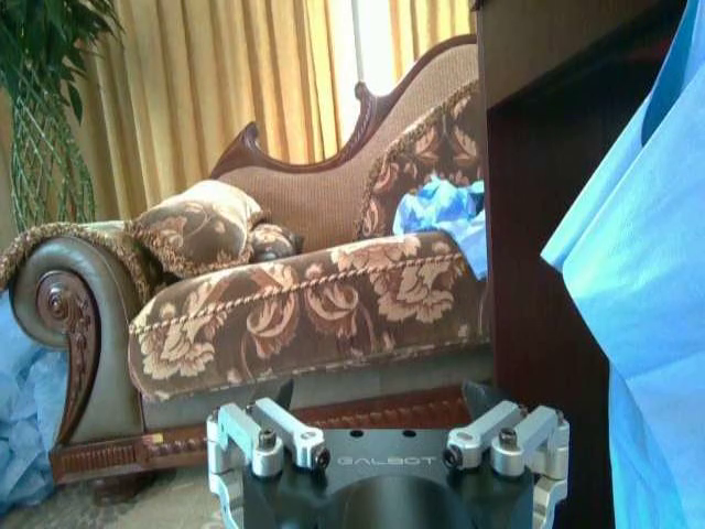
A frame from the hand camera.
Q: How far away from the viewer does point (353, 146) sit?
(A) 3.41 metres (B) 1.87 metres (C) 6.21 metres (D) 11.31 metres
A: B
Q: How far off is point (164, 330) from whoever took this picture?
(A) 0.44 metres (B) 1.85 metres (C) 0.22 metres (D) 0.91 metres
A: D
Q: Distance, point (503, 127) to point (353, 146)?
(A) 0.93 metres (B) 1.40 metres (C) 0.63 metres (D) 0.42 metres
A: B
Q: Depth check: which is nearer the camera, point (87, 140) or point (503, 127)?
(A) point (503, 127) (B) point (87, 140)
A: A
Q: Tell me: point (420, 201) or point (263, 174), which is nearer the camera?
(A) point (420, 201) (B) point (263, 174)
A: A
